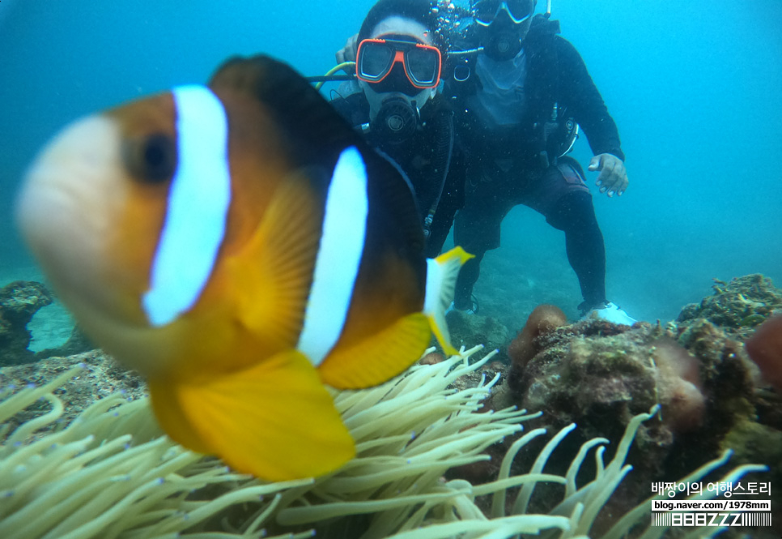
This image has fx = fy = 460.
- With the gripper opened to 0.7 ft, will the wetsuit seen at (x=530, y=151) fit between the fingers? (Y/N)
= N
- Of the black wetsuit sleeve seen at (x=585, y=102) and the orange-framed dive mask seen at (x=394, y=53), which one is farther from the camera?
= black wetsuit sleeve
